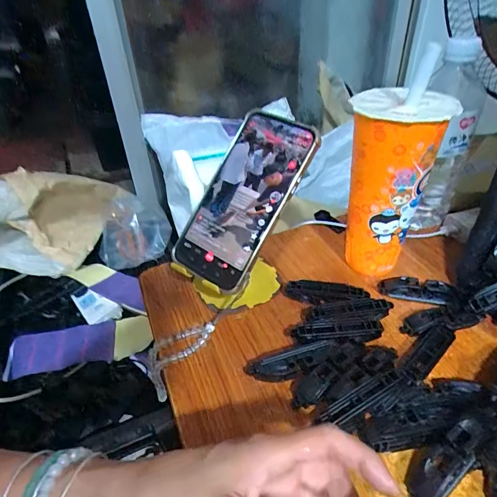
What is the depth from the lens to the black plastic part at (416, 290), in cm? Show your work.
Edges: (377, 284), (455, 295)
Physical size across the view ≈ 8.2 cm
Apparent size = √((455 - 377)² + (295 - 284)²) = 79 px
Focal length ≈ 370 px
Distance from the camera = focal length × physical size / apparent size = 370 × 8.2 / 79 = 38.4 cm
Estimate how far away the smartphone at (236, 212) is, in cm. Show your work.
Edges: (291, 119), (202, 280)
Physical size across the view ≈ 17.4 cm
Apparent size = √((291 - 202)² + (280 - 119)²) = 184 px
Distance from the camera = focal length × physical size / apparent size = 370 × 17.4 / 184 = 35.0 cm
